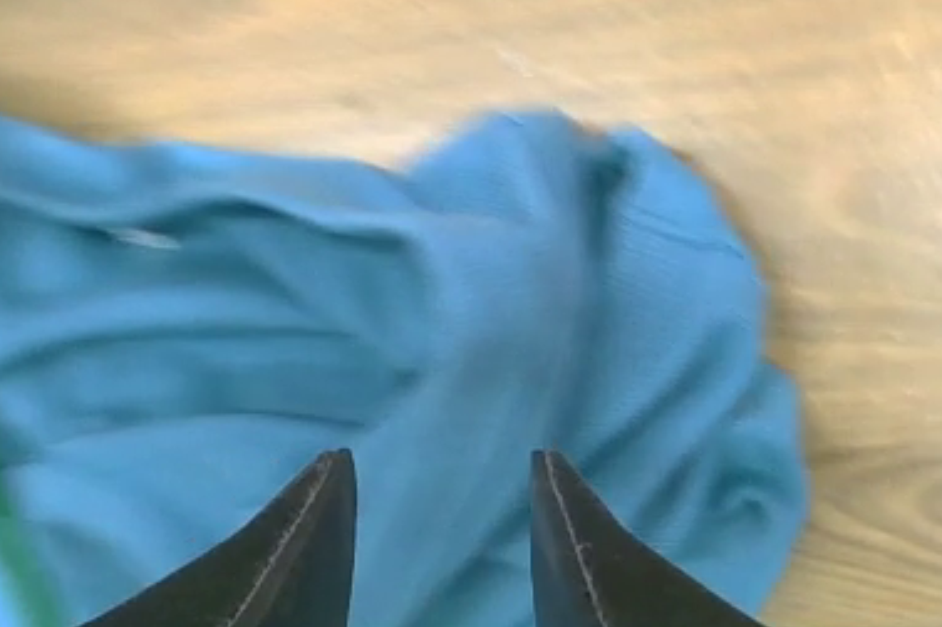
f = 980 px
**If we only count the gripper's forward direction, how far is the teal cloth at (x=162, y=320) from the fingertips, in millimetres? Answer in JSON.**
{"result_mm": 98}

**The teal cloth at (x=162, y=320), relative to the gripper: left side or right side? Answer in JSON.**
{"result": "left"}

